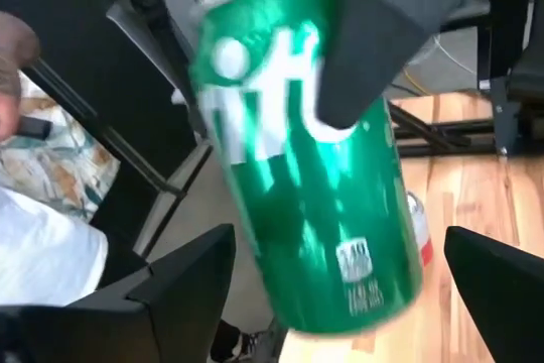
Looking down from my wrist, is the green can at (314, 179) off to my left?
yes
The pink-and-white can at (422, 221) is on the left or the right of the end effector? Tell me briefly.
Right, no doubt.
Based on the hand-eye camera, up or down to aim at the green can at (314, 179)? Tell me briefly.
Direction: up.
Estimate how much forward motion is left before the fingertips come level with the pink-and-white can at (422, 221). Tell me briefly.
Roughly 11.3 inches.
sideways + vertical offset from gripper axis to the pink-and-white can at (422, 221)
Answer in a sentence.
You'd move 5.0 inches right and 5.7 inches down.
